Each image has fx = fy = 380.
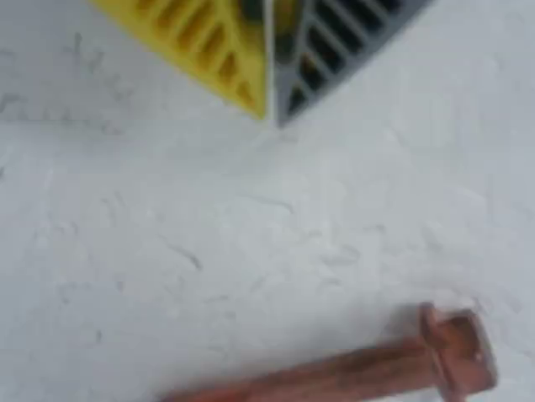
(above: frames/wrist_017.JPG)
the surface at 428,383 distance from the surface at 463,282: 40 mm
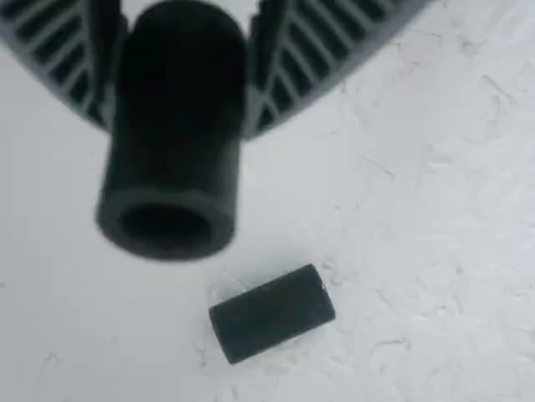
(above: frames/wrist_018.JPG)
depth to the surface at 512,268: 213 mm
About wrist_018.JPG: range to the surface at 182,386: 230 mm
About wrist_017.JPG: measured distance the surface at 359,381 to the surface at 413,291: 39 mm
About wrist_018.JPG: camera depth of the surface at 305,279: 223 mm
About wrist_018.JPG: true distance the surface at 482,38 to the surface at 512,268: 136 mm
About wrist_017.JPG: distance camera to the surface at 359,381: 142 mm
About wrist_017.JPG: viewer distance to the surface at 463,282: 153 mm
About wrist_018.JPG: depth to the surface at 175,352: 233 mm
